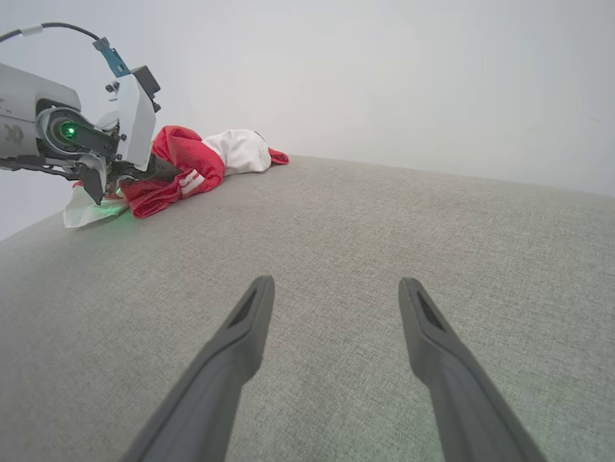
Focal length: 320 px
Of the two, pixel (x=525, y=279) and pixel (x=540, y=127), the farther is pixel (x=540, y=127).
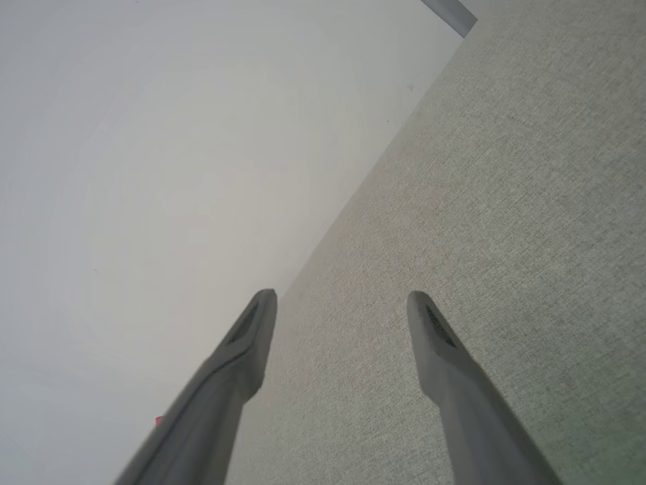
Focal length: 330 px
Of the two, pixel (x=458, y=324) and pixel (x=46, y=424), the farther is pixel (x=46, y=424).
